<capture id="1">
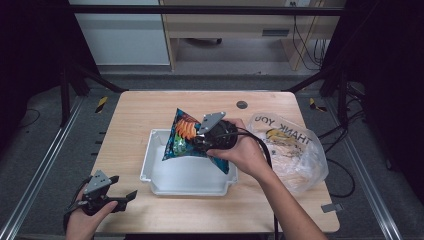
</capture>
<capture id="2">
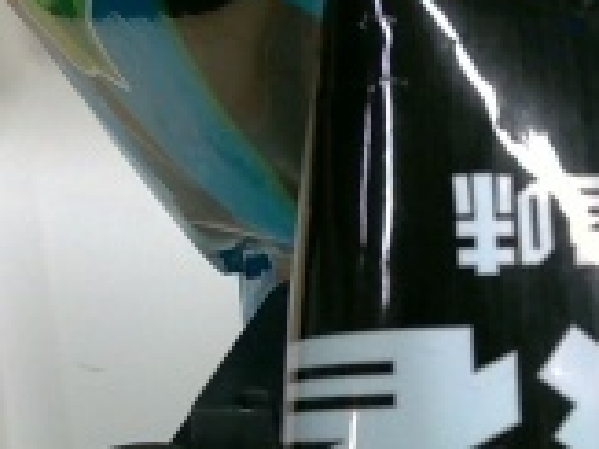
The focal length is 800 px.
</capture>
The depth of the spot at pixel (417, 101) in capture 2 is 0.065 meters.
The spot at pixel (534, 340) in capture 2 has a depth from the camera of 0.061 meters.
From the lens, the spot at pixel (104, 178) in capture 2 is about 0.291 meters away.
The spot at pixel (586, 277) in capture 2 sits 0.061 meters from the camera.
